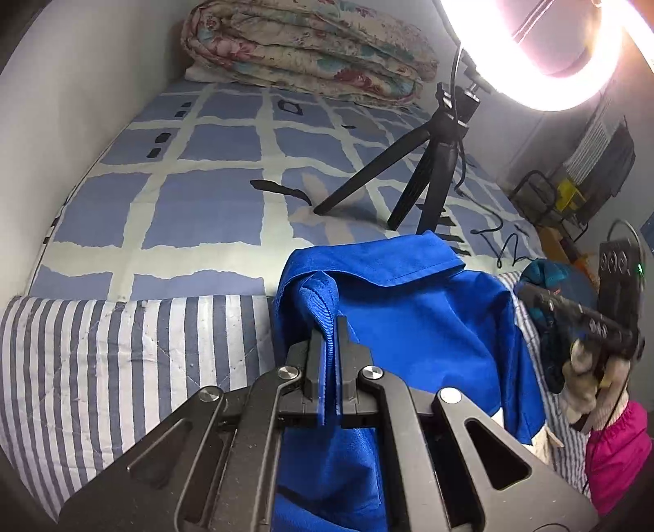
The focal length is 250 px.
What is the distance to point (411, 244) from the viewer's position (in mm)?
191

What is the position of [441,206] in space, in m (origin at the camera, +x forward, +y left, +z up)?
(0.204, -0.104, 0.048)

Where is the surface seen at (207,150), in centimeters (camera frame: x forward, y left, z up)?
(30.2, 16.7, 15.6)

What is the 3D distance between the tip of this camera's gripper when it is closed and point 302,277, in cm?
2.9

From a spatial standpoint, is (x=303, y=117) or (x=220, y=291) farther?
(x=303, y=117)

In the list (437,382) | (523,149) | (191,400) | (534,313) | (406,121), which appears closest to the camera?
(191,400)

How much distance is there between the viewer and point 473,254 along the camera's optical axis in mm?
340

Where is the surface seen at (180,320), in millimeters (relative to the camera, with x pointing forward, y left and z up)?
(157, 106, -44)

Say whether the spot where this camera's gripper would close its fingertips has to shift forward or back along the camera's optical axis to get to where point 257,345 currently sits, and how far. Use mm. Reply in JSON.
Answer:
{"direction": "forward", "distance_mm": 36}

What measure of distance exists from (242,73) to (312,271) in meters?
0.66

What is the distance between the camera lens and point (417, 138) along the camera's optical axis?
0.20 metres

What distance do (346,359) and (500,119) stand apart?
2.09 m

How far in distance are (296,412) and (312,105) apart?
62.9cm

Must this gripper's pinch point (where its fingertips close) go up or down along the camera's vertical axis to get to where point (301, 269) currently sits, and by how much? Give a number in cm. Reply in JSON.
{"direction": "up", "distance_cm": 3.0}

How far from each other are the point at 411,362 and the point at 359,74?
75.5cm

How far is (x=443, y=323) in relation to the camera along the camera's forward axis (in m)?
0.19

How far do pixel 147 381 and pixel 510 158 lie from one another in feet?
8.20

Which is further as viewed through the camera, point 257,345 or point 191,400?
point 257,345

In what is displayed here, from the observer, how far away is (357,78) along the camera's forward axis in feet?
1.95

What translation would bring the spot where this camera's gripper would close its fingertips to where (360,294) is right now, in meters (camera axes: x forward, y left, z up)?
(0.046, -0.025, 0.011)

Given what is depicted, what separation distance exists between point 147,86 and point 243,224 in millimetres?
565

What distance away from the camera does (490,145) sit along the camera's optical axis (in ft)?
4.95

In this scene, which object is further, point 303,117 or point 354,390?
point 303,117

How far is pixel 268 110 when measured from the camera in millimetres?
440

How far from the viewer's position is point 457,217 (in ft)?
1.30

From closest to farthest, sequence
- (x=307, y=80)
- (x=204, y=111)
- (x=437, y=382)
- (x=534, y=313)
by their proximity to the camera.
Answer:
1. (x=437, y=382)
2. (x=534, y=313)
3. (x=204, y=111)
4. (x=307, y=80)

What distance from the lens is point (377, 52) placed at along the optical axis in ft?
1.70
